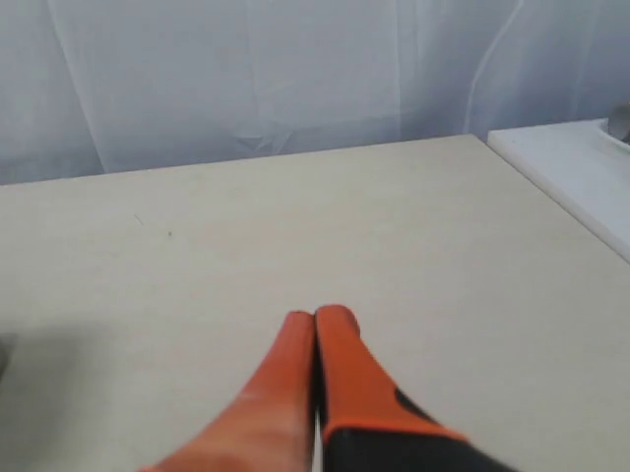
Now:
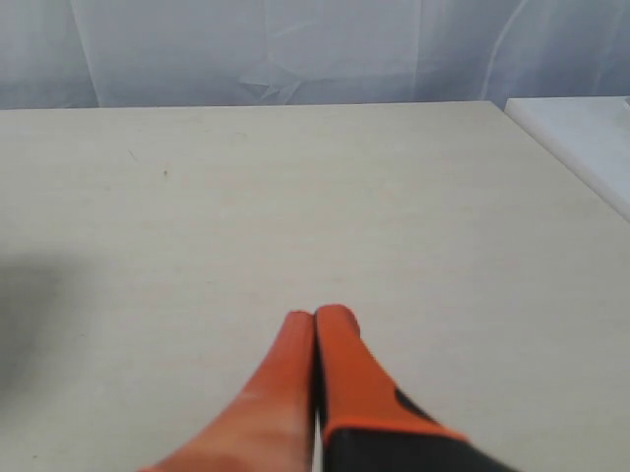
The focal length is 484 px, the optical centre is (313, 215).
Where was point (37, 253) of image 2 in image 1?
[57, 323]
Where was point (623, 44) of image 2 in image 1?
[595, 69]
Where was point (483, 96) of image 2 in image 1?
[466, 129]
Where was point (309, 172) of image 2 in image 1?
[305, 221]
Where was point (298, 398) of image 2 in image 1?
on the gripper
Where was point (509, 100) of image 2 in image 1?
[490, 133]
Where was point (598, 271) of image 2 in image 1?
[582, 297]
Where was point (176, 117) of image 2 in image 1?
[177, 177]
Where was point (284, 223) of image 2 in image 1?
[284, 274]
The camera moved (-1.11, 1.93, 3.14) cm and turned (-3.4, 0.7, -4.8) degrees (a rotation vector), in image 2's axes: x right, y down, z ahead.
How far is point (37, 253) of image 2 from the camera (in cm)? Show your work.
Match in image 1: (57, 323)
Lens distortion: small
Corrected for the turn = (57, 323) rotated by (3.4, -0.7, 4.8) degrees = (45, 272)
Parallax in y = 272 − 253 = 19 px
Pixels from centre = 272 − 215 = 57 px
Depth = (focal length × move down − pixels from centre × move ahead) ÷ parallax = (484 × 1.93 − 57 × 3.14) ÷ 19 = (934.12 − 178.98) ÷ 19 = 755.14 ÷ 19 = 39.7 cm
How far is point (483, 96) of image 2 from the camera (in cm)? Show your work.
Match in image 1: (466, 129)
Lens distortion: small
Corrected for the turn = (466, 129) rotated by (3.4, -0.7, 4.8) degrees = (469, 112)
Parallax in y = 112 − 96 = 16 px
Pixels from centre = 112 − 215 = -103 px
Depth = (focal length × move down − pixels from centre × move ahead) ÷ parallax = (484 × 1.93 − (-103) × 3.14) ÷ 16 = (934.12 − (-323.42)) ÷ 16 = 1257.54 ÷ 16 = 78.6 cm
